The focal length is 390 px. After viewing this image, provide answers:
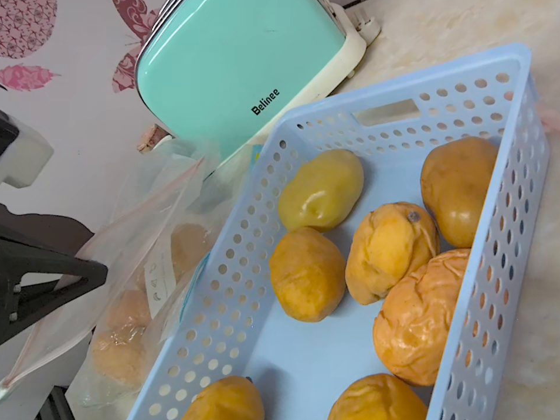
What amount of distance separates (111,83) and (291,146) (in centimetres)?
46.8

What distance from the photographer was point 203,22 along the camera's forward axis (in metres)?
0.48

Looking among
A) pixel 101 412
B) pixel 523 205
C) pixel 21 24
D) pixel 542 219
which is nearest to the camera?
pixel 523 205

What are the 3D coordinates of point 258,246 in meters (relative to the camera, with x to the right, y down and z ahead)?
(-0.018, 0.033, 0.394)

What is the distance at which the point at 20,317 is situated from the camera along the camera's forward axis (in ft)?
1.02

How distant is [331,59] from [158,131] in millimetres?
287

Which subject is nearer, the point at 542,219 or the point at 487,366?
the point at 487,366

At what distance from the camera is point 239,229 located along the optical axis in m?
0.39

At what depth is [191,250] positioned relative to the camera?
1.609ft

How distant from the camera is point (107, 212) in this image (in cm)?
76.4

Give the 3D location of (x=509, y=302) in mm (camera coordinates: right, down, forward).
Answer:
(135, 50, 208)

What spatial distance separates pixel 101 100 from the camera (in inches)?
29.50

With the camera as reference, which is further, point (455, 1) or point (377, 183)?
point (455, 1)

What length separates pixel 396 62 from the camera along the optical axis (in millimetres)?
474

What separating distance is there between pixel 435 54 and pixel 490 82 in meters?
0.21

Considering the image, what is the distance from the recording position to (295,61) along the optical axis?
1.658ft

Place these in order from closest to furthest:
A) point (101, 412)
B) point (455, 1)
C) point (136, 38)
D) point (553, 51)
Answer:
point (553, 51)
point (455, 1)
point (101, 412)
point (136, 38)

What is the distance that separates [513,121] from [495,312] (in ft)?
0.32

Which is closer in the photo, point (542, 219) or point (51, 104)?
point (542, 219)

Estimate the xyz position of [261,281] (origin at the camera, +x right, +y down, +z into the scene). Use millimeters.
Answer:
(-15, 66, 396)

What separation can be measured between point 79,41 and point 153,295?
0.46m

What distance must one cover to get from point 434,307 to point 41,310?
0.28 meters

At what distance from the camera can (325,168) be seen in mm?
373
